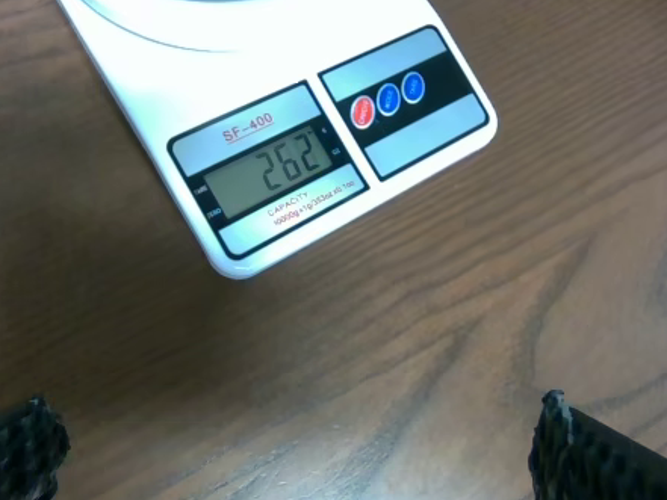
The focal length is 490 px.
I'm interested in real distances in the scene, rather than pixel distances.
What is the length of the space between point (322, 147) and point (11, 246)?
13.1 centimetres

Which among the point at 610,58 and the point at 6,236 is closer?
the point at 6,236

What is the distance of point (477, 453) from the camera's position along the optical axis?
0.202 m

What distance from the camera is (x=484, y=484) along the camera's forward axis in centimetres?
19.9

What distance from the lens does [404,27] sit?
0.233m

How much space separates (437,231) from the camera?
0.228 metres

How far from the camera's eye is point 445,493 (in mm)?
195

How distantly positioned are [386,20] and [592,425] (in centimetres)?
20.1

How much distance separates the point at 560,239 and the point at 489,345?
67 mm

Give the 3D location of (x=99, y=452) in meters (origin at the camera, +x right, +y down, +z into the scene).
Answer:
(-0.085, 0.074, 0.171)

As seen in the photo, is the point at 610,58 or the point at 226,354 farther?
the point at 610,58

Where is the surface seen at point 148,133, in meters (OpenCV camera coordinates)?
(-0.073, -0.046, 0.189)

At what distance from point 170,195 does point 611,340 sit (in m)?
0.209

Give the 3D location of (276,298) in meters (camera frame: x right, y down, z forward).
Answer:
(-0.024, 0.020, 0.203)

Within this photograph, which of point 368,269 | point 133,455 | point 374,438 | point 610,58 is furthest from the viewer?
point 610,58

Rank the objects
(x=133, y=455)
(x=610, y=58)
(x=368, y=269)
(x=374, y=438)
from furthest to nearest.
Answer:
(x=610, y=58) > (x=368, y=269) > (x=374, y=438) > (x=133, y=455)

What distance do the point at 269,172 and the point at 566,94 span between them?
0.569 ft

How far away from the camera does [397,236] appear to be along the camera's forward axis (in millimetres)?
223

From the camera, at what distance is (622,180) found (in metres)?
0.262

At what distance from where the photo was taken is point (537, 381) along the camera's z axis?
21.8cm

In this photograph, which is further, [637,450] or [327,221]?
[327,221]

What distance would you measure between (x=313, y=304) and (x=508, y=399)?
3.65 inches

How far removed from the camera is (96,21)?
0.647ft
